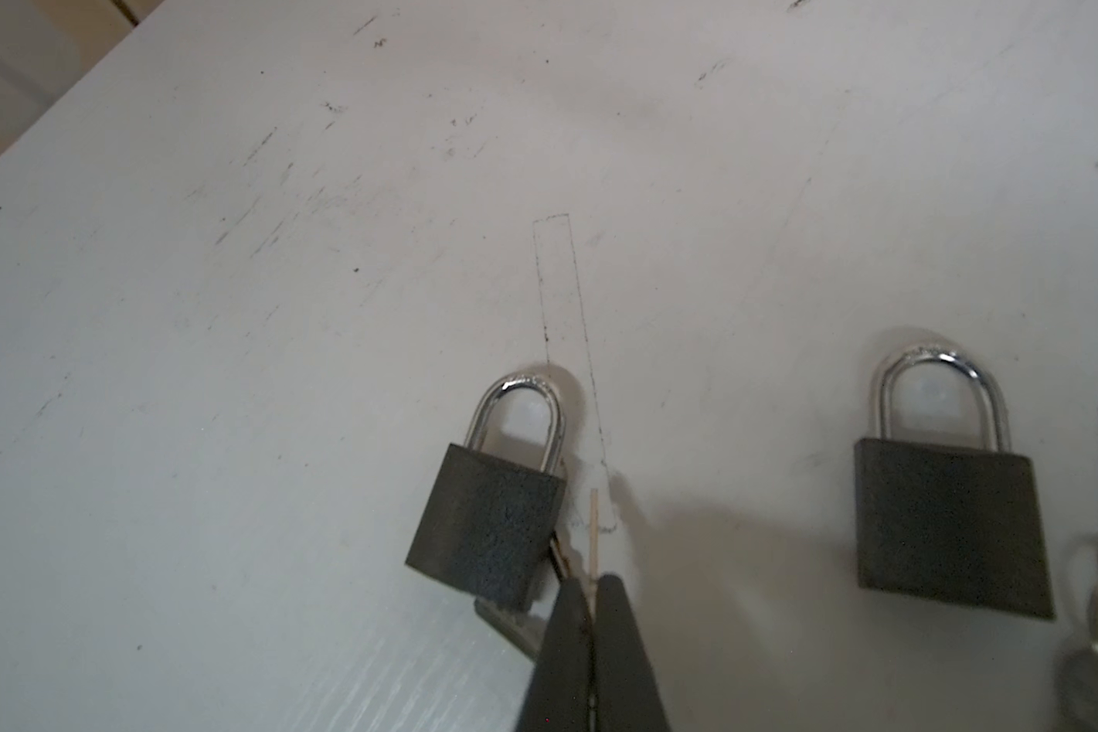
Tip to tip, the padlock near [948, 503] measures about 2.1 inches.
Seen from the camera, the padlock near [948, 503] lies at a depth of 4.1 inches.
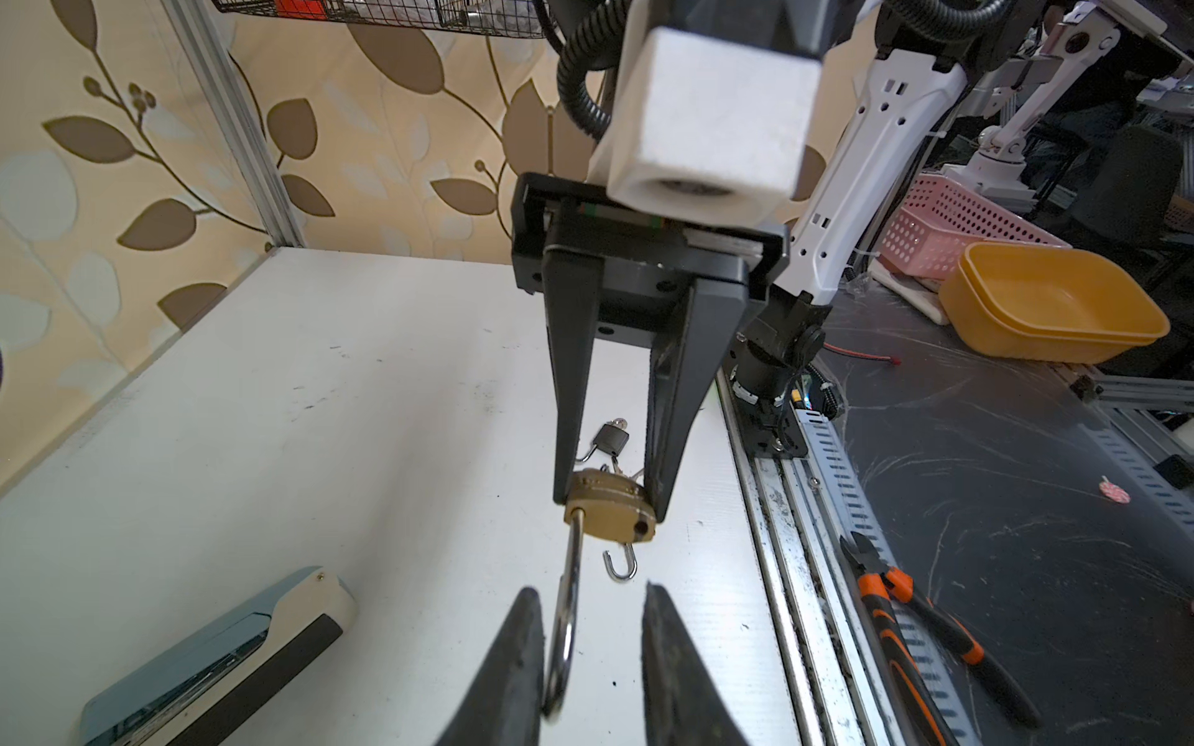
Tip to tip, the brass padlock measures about 1.2 inches.
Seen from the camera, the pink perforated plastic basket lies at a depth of 34.5 inches.
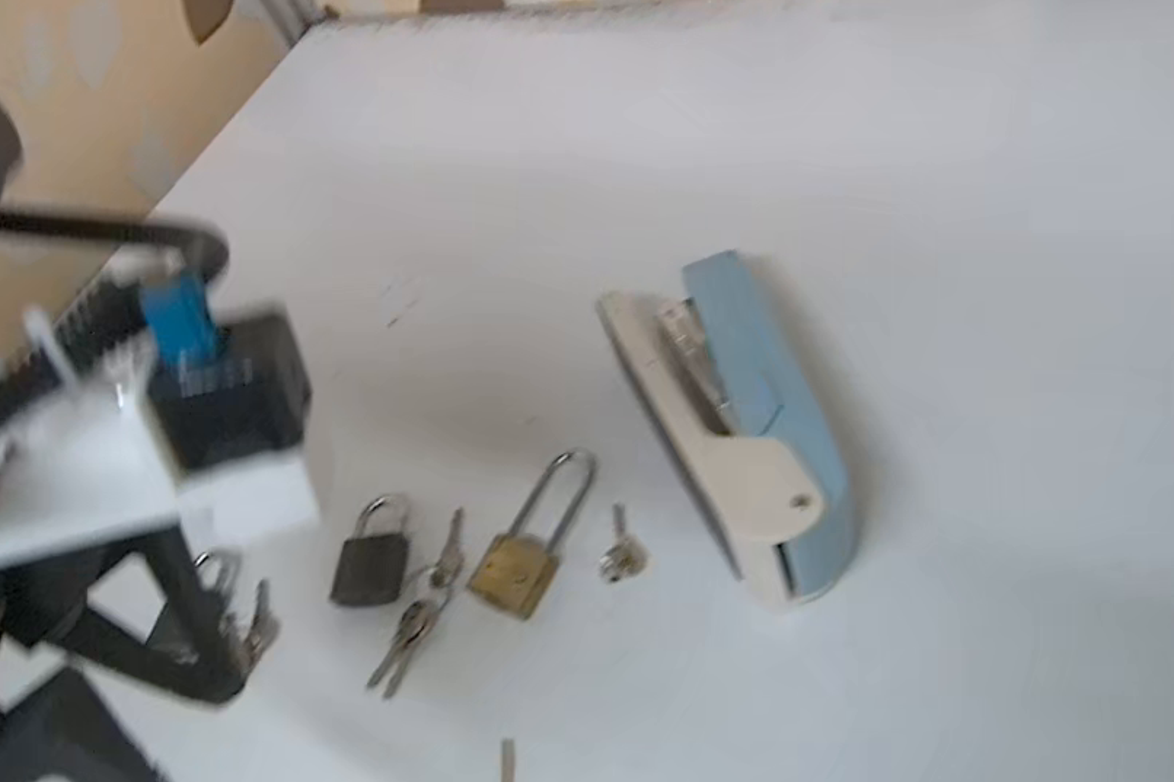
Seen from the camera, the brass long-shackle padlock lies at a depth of 15.6 inches.
